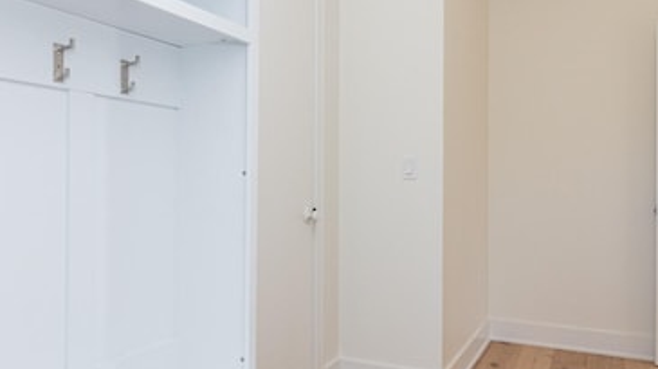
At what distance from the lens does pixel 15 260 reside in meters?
1.26

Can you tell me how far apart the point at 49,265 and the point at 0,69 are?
451mm

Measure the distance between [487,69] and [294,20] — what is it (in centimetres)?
185

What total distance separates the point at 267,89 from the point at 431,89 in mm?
904

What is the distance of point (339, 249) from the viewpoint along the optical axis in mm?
3179

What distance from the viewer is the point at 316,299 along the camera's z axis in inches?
115

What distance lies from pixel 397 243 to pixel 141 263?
1.70 metres

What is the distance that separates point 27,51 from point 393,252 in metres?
2.15

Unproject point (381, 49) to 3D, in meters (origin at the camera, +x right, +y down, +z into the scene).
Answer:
(0.27, -0.70, 3.09)

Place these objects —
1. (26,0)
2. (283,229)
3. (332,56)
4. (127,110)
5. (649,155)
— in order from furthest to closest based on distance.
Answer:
(649,155) > (332,56) > (283,229) > (127,110) > (26,0)

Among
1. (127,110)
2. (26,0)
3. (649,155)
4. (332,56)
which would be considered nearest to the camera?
(26,0)

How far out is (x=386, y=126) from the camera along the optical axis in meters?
3.08

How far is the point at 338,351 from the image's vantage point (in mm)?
3155

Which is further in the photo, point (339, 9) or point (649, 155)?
point (649, 155)

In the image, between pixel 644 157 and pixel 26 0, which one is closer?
pixel 26 0

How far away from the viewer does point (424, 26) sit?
9.80 ft

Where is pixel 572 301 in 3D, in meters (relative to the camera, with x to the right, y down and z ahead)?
(1.57, 0.76, 3.95)

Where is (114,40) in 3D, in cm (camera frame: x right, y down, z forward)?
(-54, -37, 148)

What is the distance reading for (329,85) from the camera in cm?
306

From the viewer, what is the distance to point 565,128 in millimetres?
3949

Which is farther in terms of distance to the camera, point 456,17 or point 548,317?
point 548,317

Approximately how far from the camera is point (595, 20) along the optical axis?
386cm

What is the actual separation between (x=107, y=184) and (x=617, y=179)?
3.33 m
